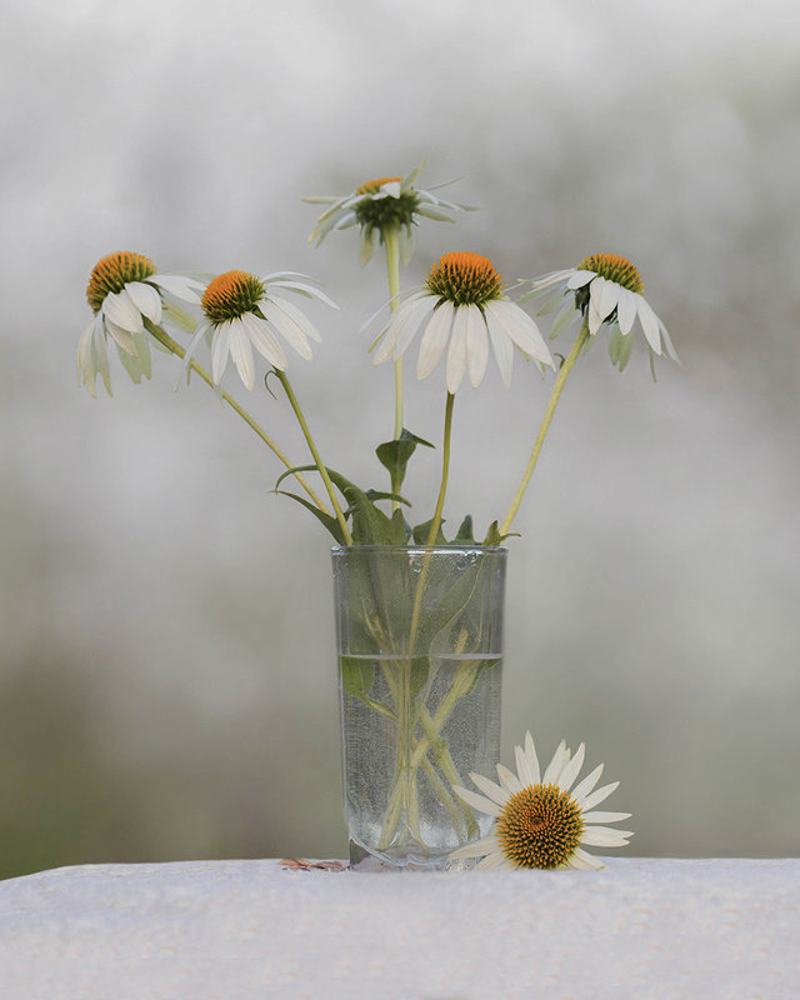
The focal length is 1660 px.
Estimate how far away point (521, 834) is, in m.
0.676
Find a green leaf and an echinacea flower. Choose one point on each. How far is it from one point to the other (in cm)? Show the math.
Green leaf: pixel (356, 508), depth ≈ 67.4 cm
Echinacea flower: pixel (543, 814), depth ≈ 68.3 cm
Offset in the image plane ≈ 14.7 cm
Depth offset = 68.3 − 67.4 = 0.9 cm
Distance = √(offset in the image plane² + depth offset²) = √(14.7² + 0.9²) = 14.7 cm
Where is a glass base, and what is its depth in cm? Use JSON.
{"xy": [383, 865], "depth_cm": 66.9}
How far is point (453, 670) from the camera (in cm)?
67.1
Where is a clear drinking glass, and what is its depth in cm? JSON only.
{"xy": [418, 695], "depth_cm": 66.7}
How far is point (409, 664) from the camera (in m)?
0.666
